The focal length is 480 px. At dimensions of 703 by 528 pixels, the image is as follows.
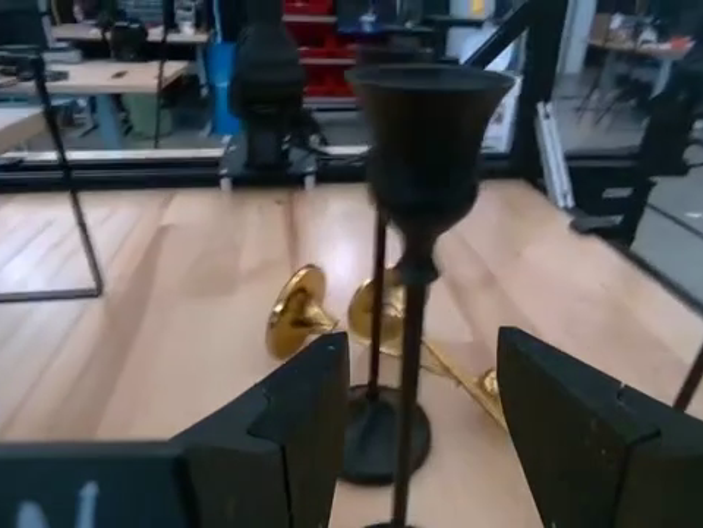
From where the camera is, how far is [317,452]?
2.97 inches

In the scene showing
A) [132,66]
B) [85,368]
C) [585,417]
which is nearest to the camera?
[585,417]

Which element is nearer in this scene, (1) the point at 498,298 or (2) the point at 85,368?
(2) the point at 85,368

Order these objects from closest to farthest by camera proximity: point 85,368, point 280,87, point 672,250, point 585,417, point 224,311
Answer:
point 585,417 < point 85,368 < point 224,311 < point 280,87 < point 672,250

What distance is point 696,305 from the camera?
0.382 meters

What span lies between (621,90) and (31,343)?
5465 mm

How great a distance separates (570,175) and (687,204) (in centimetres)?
281.6

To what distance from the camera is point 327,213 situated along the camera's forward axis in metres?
0.552

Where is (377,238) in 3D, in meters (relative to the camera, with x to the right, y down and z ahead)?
(0.012, -0.012, 0.214)

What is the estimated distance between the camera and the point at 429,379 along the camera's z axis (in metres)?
0.309

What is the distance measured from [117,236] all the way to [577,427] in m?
0.504

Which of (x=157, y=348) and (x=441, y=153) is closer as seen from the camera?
(x=441, y=153)

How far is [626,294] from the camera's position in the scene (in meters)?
0.401

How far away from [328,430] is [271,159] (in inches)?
22.48

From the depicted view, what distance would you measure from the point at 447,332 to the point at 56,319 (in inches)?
11.55

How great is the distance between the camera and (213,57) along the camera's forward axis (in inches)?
145.66

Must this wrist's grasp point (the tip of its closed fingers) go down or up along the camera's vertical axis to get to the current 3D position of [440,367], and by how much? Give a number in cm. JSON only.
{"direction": "down", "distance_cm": 4.4}

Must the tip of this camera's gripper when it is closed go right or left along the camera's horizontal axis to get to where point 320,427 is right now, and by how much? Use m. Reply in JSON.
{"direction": "left", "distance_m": 0.022}

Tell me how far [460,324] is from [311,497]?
302 mm

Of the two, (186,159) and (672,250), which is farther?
(672,250)

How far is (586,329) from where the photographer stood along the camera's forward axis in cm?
35.7

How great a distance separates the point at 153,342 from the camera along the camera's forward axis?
342mm

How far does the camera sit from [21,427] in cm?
27.4

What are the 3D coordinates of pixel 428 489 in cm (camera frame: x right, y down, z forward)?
(3.9, 11.4, 23.6)

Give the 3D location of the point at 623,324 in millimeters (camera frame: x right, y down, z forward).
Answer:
(216, 48, 361)

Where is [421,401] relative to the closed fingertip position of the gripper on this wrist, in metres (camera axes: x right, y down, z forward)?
(0.026, 0.065, 0.183)

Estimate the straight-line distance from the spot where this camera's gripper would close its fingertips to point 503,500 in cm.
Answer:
16.6
